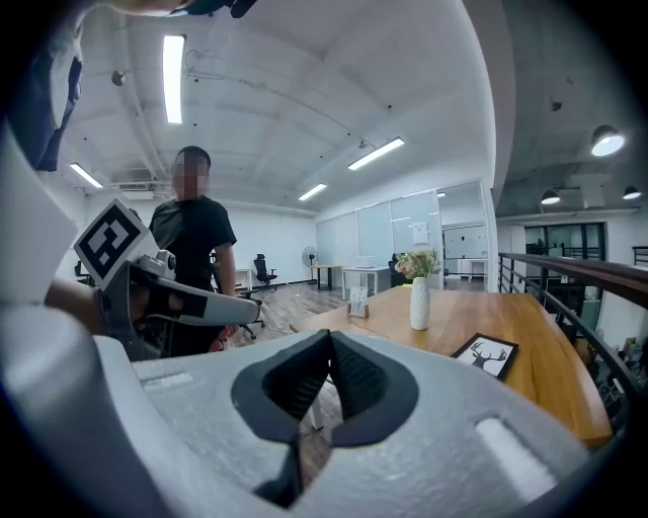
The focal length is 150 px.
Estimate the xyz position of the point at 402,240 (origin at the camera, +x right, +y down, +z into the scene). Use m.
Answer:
(1.795, -0.384, 3.448)

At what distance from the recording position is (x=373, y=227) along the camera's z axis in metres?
4.10

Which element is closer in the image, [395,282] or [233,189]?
[395,282]

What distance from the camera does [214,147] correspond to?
9.110 ft

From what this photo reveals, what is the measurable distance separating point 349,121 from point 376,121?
0.49 m

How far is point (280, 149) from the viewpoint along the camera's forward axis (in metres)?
3.28

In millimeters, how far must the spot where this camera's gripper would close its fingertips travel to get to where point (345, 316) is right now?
675

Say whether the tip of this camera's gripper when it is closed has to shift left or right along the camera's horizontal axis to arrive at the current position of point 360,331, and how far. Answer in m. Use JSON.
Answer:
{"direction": "right", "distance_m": 0.138}

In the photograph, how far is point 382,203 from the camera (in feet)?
12.71

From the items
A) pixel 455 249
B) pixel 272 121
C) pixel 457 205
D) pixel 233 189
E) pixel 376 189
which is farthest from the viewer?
pixel 233 189

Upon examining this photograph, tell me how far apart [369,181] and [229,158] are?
3962 millimetres

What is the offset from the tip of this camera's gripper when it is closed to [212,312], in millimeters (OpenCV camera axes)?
(-93, -5, 3)

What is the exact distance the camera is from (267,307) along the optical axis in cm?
316.1

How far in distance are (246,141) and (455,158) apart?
183.75 inches

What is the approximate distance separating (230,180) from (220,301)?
576.7cm

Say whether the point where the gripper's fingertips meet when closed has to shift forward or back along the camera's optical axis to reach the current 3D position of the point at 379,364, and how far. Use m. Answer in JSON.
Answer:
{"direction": "back", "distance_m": 0.041}

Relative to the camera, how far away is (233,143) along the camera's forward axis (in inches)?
111.55

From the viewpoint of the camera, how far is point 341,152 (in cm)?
332.5

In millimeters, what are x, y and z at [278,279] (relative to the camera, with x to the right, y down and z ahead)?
(-1737, 842, 5309)

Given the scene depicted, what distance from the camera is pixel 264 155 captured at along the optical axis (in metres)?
3.44

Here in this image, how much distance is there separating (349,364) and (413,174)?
4.19 metres

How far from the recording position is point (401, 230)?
11.414 ft

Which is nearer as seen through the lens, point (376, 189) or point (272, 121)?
point (272, 121)

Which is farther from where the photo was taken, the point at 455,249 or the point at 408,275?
the point at 455,249

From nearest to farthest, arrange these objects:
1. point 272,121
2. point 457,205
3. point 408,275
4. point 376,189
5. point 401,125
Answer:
1. point 408,275
2. point 401,125
3. point 272,121
4. point 457,205
5. point 376,189

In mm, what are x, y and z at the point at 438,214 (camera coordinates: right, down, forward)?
(2390, -888, 2813)

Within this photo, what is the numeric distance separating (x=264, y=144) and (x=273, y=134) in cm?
41.6
